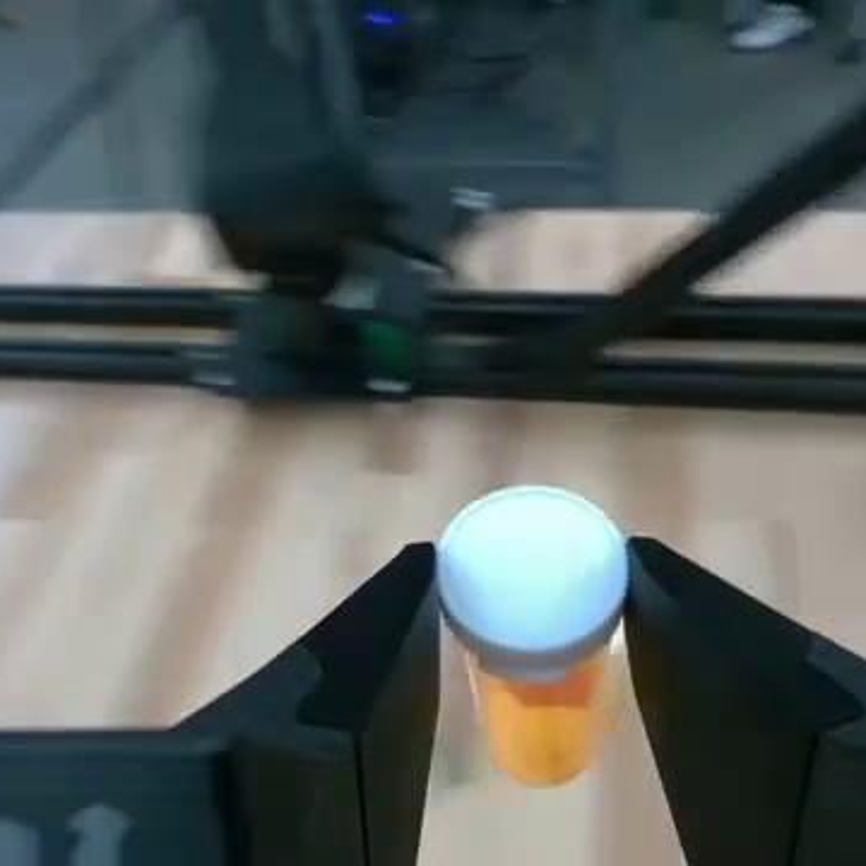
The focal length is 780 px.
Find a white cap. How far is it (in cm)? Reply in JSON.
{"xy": [532, 544], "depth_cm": 10.4}
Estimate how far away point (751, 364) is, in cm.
42.8
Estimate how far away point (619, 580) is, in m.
0.102
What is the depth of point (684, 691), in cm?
8.2
